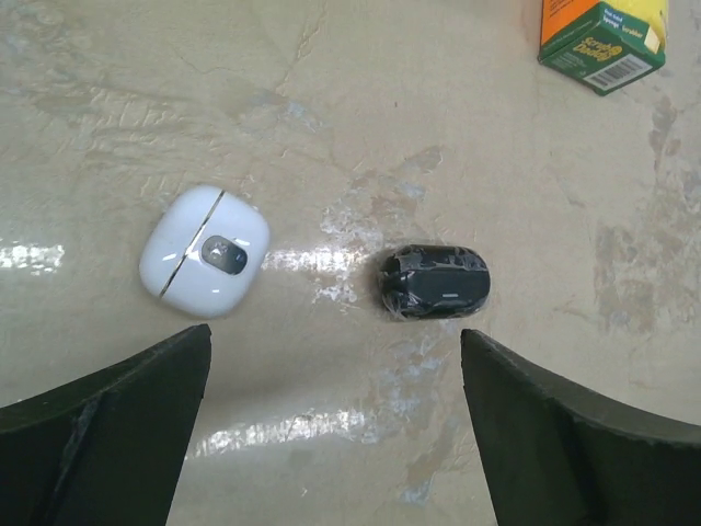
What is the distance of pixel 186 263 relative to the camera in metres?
0.171

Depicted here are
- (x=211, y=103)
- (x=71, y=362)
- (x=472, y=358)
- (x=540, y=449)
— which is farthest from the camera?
(x=211, y=103)

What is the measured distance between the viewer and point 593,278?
31.0cm

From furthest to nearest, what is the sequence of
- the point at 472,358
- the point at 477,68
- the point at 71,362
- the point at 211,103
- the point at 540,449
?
the point at 477,68
the point at 211,103
the point at 71,362
the point at 472,358
the point at 540,449

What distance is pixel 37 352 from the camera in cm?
16.6

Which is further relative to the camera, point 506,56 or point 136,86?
point 506,56

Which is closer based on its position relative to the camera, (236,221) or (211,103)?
(236,221)

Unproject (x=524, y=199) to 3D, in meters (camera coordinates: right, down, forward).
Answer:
(0.112, -0.045, 0.286)

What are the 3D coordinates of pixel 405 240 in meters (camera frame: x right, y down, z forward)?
(0.027, -0.015, 0.243)

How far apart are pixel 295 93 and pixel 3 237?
0.143m

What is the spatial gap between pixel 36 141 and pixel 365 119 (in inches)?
6.04

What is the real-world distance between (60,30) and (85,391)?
0.170 metres

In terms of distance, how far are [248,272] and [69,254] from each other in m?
0.072

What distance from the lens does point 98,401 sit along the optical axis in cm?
8.2

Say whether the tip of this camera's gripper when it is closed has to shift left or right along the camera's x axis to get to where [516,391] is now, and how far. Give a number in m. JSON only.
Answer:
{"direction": "right", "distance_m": 0.044}

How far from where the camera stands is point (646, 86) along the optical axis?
0.360 m

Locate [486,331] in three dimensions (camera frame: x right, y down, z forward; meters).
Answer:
(0.080, 0.040, 0.263)

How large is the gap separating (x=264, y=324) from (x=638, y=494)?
170mm

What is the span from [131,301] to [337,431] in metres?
0.116

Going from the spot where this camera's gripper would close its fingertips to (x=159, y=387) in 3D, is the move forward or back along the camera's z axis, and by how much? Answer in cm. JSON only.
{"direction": "back", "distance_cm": 4.1}

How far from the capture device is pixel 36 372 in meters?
0.165

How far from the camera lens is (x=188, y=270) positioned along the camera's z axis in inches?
6.76

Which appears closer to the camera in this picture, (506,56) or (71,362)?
(71,362)

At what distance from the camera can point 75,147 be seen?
0.177m

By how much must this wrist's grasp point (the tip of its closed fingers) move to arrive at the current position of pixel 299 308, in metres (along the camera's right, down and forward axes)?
(-0.021, -0.003, 0.065)

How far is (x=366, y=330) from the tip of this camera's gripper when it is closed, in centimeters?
8.1

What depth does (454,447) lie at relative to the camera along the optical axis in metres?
0.246
